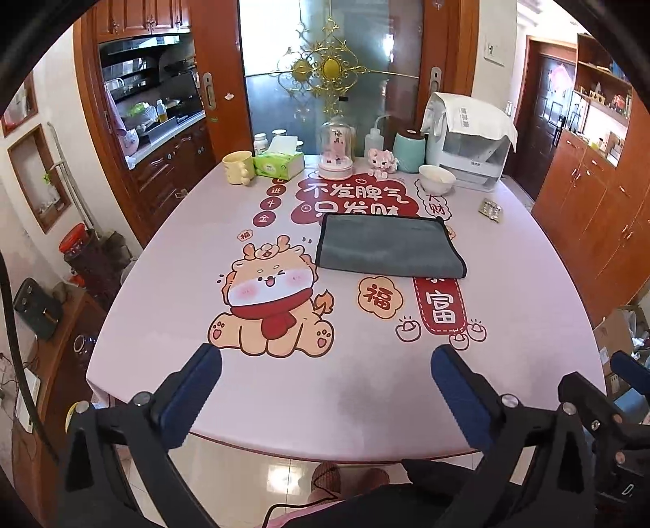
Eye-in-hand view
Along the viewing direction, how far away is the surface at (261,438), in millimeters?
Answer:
roughly 281 mm
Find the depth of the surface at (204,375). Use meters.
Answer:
roughly 0.089 m
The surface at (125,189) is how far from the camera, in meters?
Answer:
roughly 0.979 m
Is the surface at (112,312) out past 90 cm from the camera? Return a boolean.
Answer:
false
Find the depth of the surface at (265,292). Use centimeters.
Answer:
roughly 44.1 cm
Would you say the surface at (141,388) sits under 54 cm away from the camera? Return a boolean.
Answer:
true
